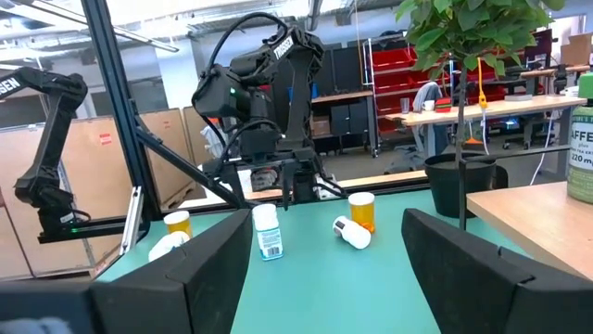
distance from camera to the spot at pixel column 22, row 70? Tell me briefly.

Depth: 0.654 m.

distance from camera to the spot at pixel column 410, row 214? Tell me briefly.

Depth: 0.100 m.

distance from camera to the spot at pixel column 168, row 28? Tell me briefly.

Depth: 4.230 m.

